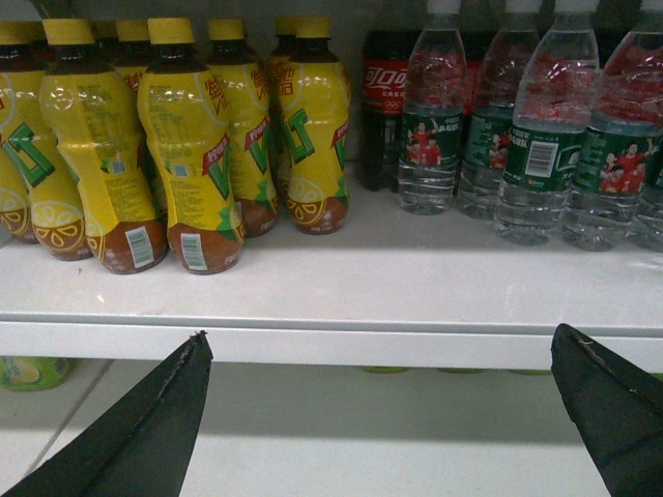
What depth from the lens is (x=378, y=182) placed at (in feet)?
1.772

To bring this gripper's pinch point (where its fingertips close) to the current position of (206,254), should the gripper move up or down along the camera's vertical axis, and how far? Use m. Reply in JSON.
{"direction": "up", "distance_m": 0.028}

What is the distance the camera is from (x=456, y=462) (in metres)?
0.486

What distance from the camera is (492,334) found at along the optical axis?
31.7 centimetres

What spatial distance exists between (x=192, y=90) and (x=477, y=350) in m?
0.287

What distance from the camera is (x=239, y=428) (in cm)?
52.7

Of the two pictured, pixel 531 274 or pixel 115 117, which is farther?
pixel 531 274

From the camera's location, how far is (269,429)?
525 millimetres

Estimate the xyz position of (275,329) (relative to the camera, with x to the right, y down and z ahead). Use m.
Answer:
(-0.049, 0.054, 0.322)

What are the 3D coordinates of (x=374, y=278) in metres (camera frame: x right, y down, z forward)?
(0.032, 0.016, 0.375)

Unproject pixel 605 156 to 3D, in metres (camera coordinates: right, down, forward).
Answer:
(0.237, -0.092, 0.367)

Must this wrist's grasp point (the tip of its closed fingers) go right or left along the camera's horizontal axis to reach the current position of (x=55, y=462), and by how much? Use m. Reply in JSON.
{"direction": "left", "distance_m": 0.051}

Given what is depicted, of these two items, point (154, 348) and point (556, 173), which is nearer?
point (154, 348)

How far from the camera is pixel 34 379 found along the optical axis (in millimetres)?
558

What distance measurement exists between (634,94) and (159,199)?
0.419 m

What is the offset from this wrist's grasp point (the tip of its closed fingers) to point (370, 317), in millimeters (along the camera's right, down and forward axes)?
(16, 22, 227)

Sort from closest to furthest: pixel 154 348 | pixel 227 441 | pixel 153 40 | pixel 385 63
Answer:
pixel 153 40, pixel 154 348, pixel 385 63, pixel 227 441

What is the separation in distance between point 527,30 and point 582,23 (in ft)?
0.182

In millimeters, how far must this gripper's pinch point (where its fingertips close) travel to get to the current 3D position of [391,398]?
498

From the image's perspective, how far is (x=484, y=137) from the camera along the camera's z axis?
433 mm

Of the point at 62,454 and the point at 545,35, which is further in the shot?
the point at 545,35

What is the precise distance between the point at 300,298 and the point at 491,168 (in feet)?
0.824

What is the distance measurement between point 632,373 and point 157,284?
1.171 feet

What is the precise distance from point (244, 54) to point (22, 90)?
177mm

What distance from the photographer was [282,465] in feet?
1.588

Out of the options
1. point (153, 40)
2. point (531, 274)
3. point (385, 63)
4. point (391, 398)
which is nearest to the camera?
point (153, 40)

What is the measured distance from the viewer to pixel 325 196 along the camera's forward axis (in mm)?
418
